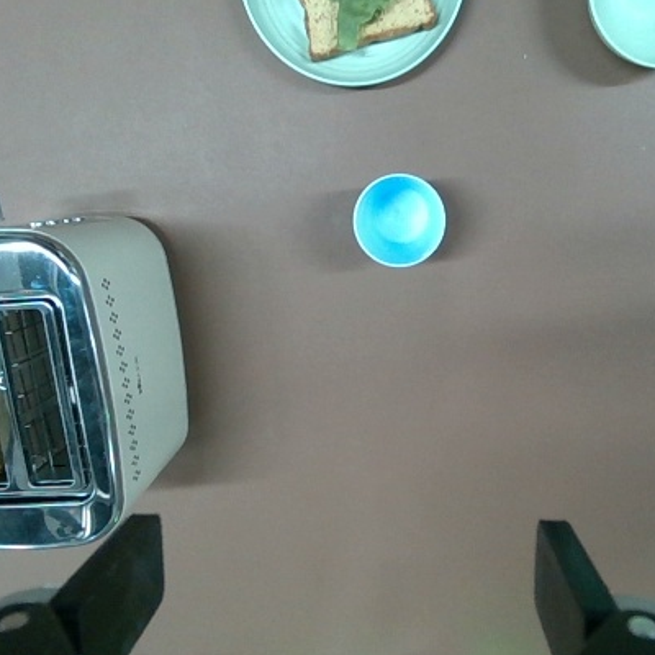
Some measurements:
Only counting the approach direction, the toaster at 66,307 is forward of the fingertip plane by 29.2 centimeters.
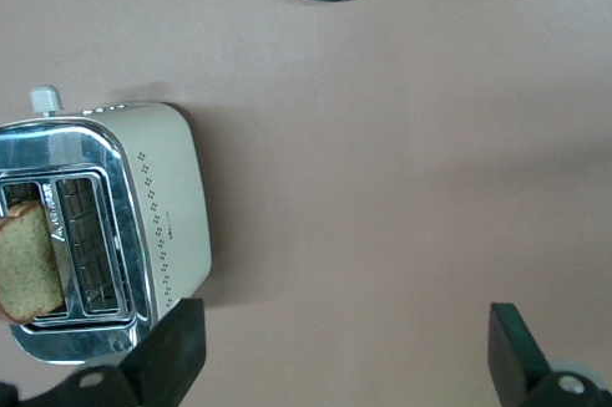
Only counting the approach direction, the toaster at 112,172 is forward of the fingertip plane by 28.4 centimeters.
